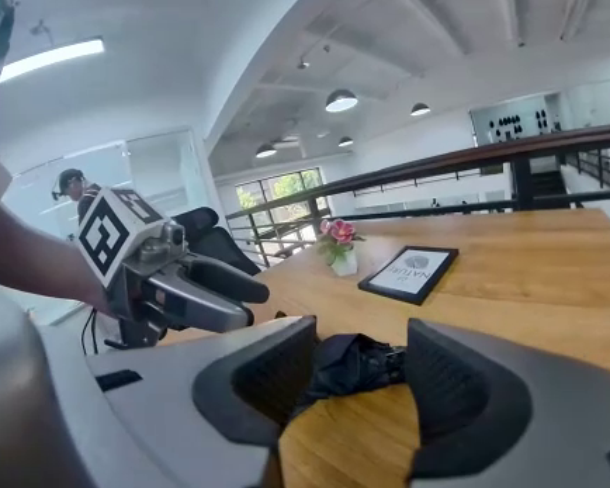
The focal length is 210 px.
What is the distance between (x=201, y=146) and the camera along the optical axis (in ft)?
9.400

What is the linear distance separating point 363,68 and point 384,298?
5103 millimetres

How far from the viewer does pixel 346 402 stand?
0.224 metres

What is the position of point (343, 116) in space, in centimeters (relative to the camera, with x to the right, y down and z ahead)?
(102.4, -387.8, 569.5)

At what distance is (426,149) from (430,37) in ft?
9.722

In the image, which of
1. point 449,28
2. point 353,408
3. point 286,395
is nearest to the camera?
point 286,395

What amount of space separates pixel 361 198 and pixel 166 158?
518.3 centimetres

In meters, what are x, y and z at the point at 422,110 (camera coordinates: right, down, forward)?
(2.873, -3.452, 4.229)

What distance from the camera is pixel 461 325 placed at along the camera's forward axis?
244 millimetres

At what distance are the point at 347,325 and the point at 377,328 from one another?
56 millimetres

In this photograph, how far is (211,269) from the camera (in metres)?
0.265

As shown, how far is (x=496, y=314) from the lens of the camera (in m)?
0.224

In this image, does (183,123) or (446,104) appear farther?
(446,104)

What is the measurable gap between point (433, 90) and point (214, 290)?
6288 mm

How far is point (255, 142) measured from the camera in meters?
5.159

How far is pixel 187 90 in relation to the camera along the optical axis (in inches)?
101.34

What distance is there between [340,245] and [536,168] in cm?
596.2

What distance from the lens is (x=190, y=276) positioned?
9.49 inches

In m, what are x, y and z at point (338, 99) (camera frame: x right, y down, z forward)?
(0.382, -2.062, 2.610)

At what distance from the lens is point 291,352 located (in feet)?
0.280

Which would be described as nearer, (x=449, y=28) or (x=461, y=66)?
(x=449, y=28)

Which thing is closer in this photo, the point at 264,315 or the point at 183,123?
the point at 264,315

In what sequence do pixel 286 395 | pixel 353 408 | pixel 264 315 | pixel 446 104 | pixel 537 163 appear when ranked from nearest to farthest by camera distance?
pixel 286 395
pixel 353 408
pixel 264 315
pixel 537 163
pixel 446 104
